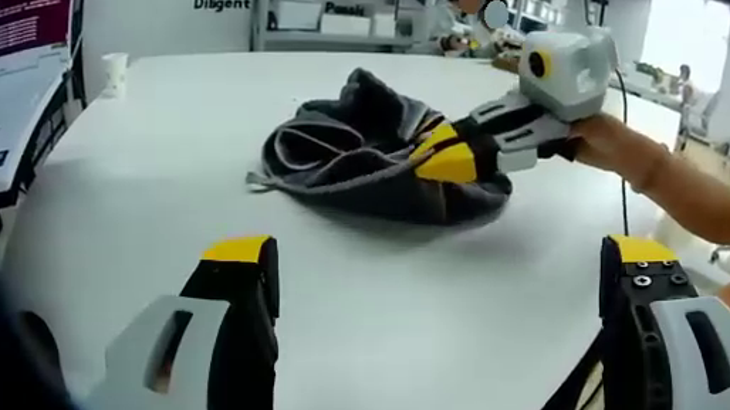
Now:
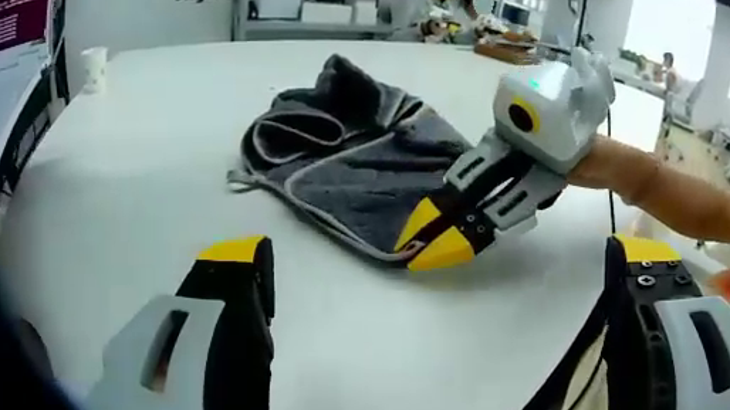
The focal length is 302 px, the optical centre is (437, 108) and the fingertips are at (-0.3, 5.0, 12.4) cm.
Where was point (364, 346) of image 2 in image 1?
[374, 346]
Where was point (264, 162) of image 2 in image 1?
[284, 167]
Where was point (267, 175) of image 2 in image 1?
[285, 179]
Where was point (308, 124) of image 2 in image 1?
[330, 134]
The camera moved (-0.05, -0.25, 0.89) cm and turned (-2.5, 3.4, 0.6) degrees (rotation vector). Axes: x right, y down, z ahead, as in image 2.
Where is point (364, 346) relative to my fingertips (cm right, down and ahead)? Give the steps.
Same point in image 1: (374, 346)
Lens distortion: too large to triangulate
Depth by eye ≈ 13.8 cm
Right of the camera ≈ -4.5 cm
Down from the camera ≈ 14.6 cm
Offset = (right, down, depth) − fingertips = (-4.5, 14.6, 13.8) − (-0.3, 5.0, 12.4) = (-4.2, 9.6, 1.4) cm
Between the fingers? no
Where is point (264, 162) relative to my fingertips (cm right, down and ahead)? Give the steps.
Same point in image 1: (284, 167)
Lens distortion: too large to triangulate
Depth by eye ≈ 28.0 cm
Right of the camera ≈ -18.4 cm
Down from the camera ≈ 5.8 cm
Offset = (right, down, depth) − fingertips = (-18.4, 5.8, 28.0) − (-0.3, 5.0, 12.4) = (-18.1, 0.8, 15.6) cm
Between the fingers? no
